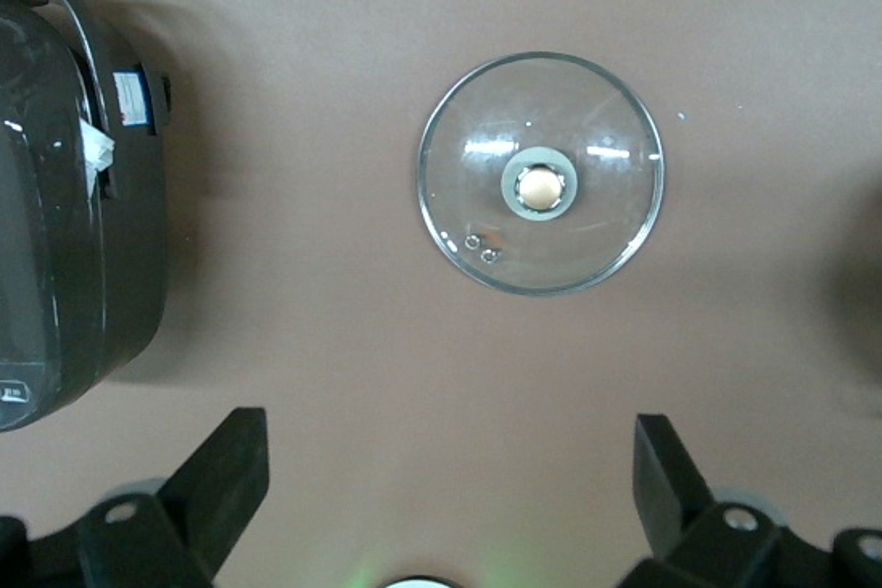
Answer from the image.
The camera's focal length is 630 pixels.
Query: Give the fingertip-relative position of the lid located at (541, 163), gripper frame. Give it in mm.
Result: 55 mm to the right, 70 mm up and 413 mm forward
